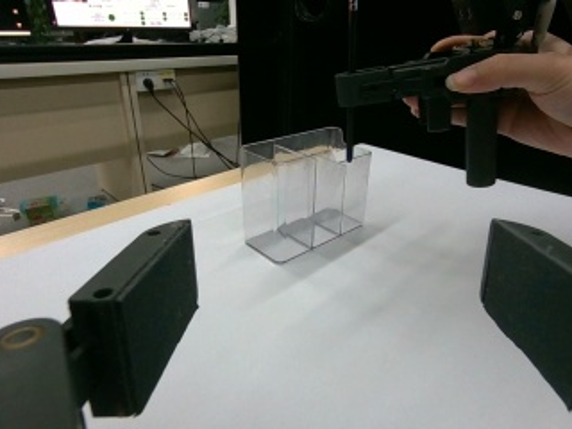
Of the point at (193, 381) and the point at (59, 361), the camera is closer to the point at (59, 361).
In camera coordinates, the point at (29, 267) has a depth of 366 mm.
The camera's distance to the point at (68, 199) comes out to 1970 mm.
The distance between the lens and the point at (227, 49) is 1648 mm.
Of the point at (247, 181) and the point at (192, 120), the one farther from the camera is the point at (192, 120).
